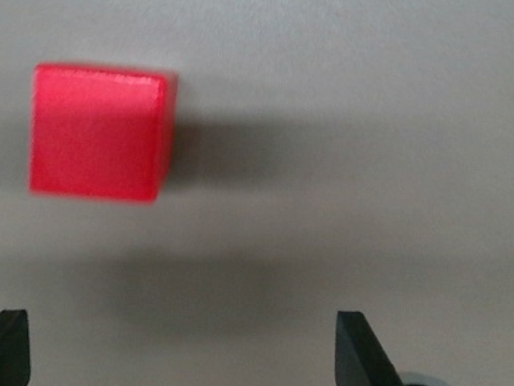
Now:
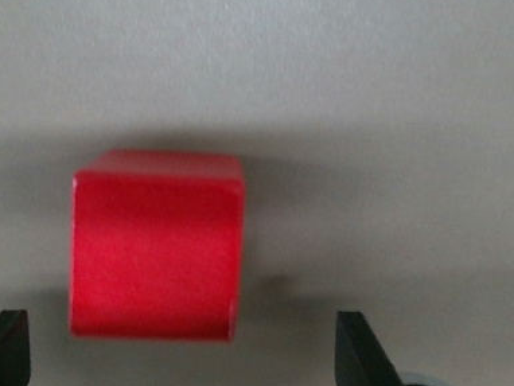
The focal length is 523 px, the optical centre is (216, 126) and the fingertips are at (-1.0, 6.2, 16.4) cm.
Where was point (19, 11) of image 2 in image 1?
out of view
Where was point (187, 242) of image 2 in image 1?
[120, 121]
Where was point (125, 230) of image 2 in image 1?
[73, 110]
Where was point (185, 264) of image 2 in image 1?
[118, 139]
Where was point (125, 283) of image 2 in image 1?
[72, 152]
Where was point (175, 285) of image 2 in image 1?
[111, 156]
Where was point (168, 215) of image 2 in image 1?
[106, 100]
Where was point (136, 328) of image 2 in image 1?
[80, 188]
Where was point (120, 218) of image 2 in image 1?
[69, 100]
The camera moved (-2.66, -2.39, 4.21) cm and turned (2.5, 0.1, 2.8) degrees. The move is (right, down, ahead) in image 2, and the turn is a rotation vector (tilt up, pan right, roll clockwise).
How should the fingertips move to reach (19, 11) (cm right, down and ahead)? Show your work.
Same point in image 1: out of view, so can't triangulate
Depth by eye ≈ 18.5 cm
Right of the camera = (x - centre x) · depth / focal length = (19 - 216) · 18.5 / 523 = -7.0 cm
Down from the camera = (y - centre y) · depth / focal length = (11 - 126) · 18.5 / 523 = -4.1 cm
Offset = (right, down, depth) - fingertips = (-7.0, -4.1, 18.5) - (-1.0, 6.2, 16.4) = (-6.0, -10.3, 2.1) cm
Between the fingers? no
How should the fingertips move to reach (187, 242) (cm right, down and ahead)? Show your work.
Same point in image 1: (120, 121)
Lens distortion: small
With the camera's turn undone = (120, 121) rotated by (-2.5, -0.1, -2.8) degrees = (119, 149)
Shift in y = 149 - 242 = -93 px
Pixels from centre = 149 - 126 = 23 px
Depth = (focal length · move down - pixels from centre · move ahead) / shift = (523 · (-2.39) - 23 · 4.21) / (-93) = (-1249.97 - 96.83) / (-93) = -1346.8 / (-93) = 14.5 cm
Right of the camera = (x - centre x) · depth / focal length = (187 - 216) · 14.5 / 523 = -0.8 cm
Down from the camera = (y - centre y) · depth / focal length = (242 - 126) · 14.5 / 523 = 3.2 cm
Offset = (right, down, depth) - fingertips = (-0.8, 3.2, 14.5) - (-1.0, 6.2, 16.4) = (0.2, -3.0, -1.9) cm
Between the fingers? no
